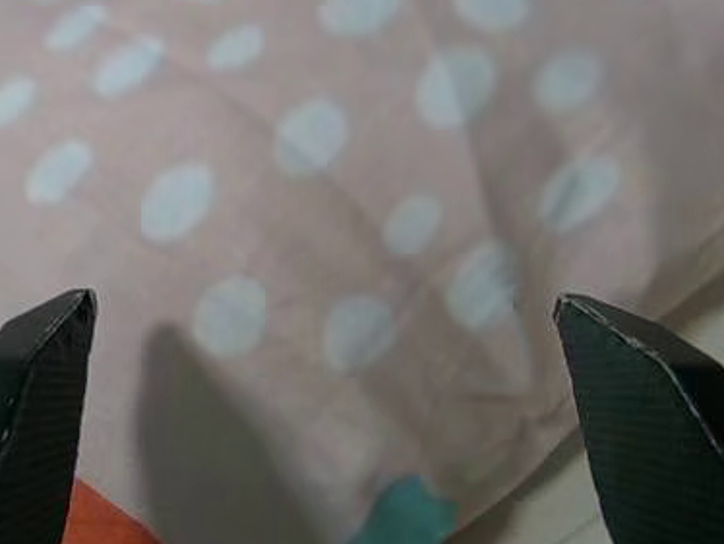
The depth of pixel (626, 72) is 157 mm.
The estimated depth of pixel (28, 254) from the camera is 137 mm.
The distance between the lens and the pillow at (287, 105) is 145 mm.
The distance from the camera to pixel (477, 211) comes out to 148 mm.
The range from the camera to pixel (537, 407) is 155 mm.
In this image, the depth of pixel (285, 320) is roughly 135 mm.
